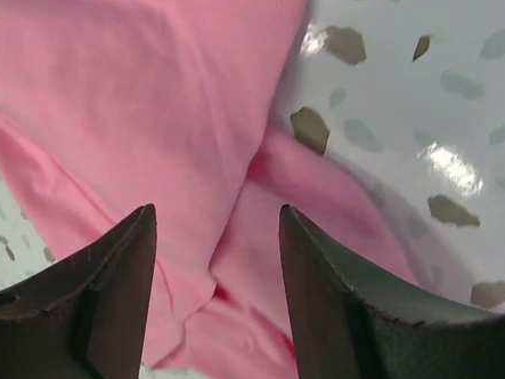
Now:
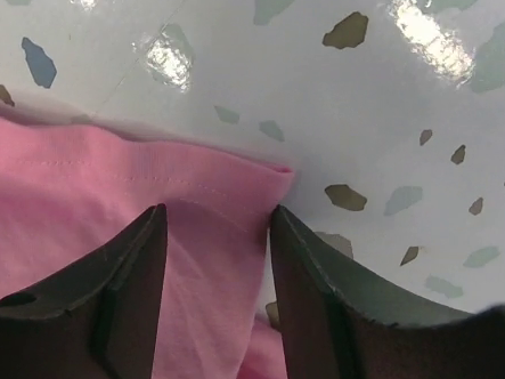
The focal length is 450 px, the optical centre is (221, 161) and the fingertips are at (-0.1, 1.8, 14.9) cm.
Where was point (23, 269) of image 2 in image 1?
[86, 52]
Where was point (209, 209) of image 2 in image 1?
[235, 9]
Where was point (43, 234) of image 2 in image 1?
[104, 26]
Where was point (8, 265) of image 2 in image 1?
[76, 46]
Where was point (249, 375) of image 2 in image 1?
[260, 169]
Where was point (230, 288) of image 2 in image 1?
[253, 86]
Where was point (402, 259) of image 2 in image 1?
[414, 55]
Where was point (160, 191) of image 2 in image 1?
out of view
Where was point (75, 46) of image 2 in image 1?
out of view
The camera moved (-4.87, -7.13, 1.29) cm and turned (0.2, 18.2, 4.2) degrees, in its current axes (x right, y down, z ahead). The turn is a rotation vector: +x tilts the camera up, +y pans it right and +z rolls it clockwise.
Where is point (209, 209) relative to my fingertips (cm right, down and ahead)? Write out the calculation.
In image 1: (235, 9)
Lens distortion: small
Without the rotation = (235, 9) rotated by (-0.2, -18.2, -4.2) degrees = (77, 9)
Shift in y = 9 − 209 = -200 px
Pixels from centre = 9 − 161 = -152 px
Depth = (focal length × move down − pixels from centre × move ahead) / shift = (450 × (-7.13) − (-152) × 1.29) / (-200) = (-3208.5 − (-196.08)) / (-200) = -3012.42 / (-200) = 15.1 cm
Right of the camera = (x − centre x) × depth / focal length = (209 − 221) × 15.1 / 450 = -0.4 cm
Down from the camera = (y − centre y) × depth / focal length = (209 − 161) × 15.1 / 450 = 1.6 cm
From the fingertips = (right, down, depth) − fingertips = (-0.4, 1.6, 15.1) − (-0.1, 1.8, 14.9) = (-0.3, -0.2, 0.2) cm
Between the fingers? yes
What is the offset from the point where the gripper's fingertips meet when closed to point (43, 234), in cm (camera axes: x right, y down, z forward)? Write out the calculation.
In image 1: (104, 26)
Lens distortion: small
Without the rotation = (104, 26) rotated by (-0.2, -18.2, -4.2) degrees = (-80, 23)
Shift in y = 23 − 234 = -211 px
Pixels from centre = 23 − 161 = -138 px
Depth = (focal length × move down − pixels from centre × move ahead) / shift = (450 × (-7.13) − (-138) × 1.29) / (-211) = (-3208.5 − (-178.02)) / (-211) = -3030.48 / (-211) = 14.4 cm
Right of the camera = (x − centre x) × depth / focal length = (43 − 221) × 14.4 / 450 = -5.7 cm
Down from the camera = (y − centre y) × depth / focal length = (234 − 161) × 14.4 / 450 = 2.3 cm
From the fingertips = (right, down, depth) − fingertips = (-5.7, 2.3, 14.4) − (-0.1, 1.8, 14.9) = (-5.6, 0.5, -0.5) cm
Between the fingers? no
